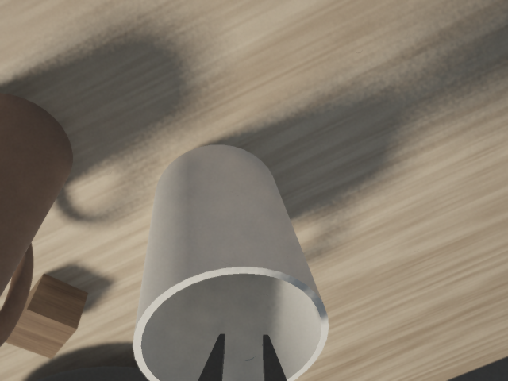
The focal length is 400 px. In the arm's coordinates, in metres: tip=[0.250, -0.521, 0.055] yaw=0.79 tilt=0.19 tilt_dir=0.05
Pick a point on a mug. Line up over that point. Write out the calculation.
Mug: at (218, 236)
Going straight down, the gripper lands at: (223, 202)
Gap right in the image ≈ -0.009 m
Gap up in the image ≈ 0.038 m (as if seen from straight overhead; perspective puts the point's pixel below the landing spot)
Image right, in the arm's axes = (cos(yaw), sin(yaw)) = (cos(0.79), sin(0.79)) = (0.704, 0.710)
Image up, in the arm's axes = (-sin(yaw), cos(yaw)) = (-0.710, 0.704)
Move = gap right × image right + gap up × image up = -0.009 × (0.704, 0.710) + 0.038 × (-0.710, 0.704) = (-0.033, 0.020) m
Goal = tip + move = (0.250, -0.521) + (-0.033, 0.020) = (0.217, -0.501) m
Length of the move = √((-0.033)² + 0.020²) = 0.039 m
Lined up before moving (within 0.02 m)? 0.039 ≥ 0.02, so no
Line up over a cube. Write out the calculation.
Cube: at (48, 317)
Going straight down, the gripper lands at: (223, 202)
Gap right in the image ≈ -0.110 m
Gap up in the image ≈ -0.060 m
Image right, in the arm's axes = (cos(yaw), sin(yaw)) = (cos(0.79), sin(0.79)) = (0.704, 0.710)
Image up, in the arm's axes = (-sin(yaw), cos(yaw)) = (-0.710, 0.704)
Move = gap right × image right + gap up × image up = -0.110 × (0.704, 0.710) + (-0.060) × (-0.710, 0.704) = (-0.035, -0.120) m
Goal = tip + move = (0.250, -0.521) + (-0.035, -0.120) = (0.215, -0.641) m
Length of the move = √((-0.035)² + (-0.120)²) = 0.125 m
Lined up before moving (within 0.02 m)? 0.125 ≥ 0.02, so no
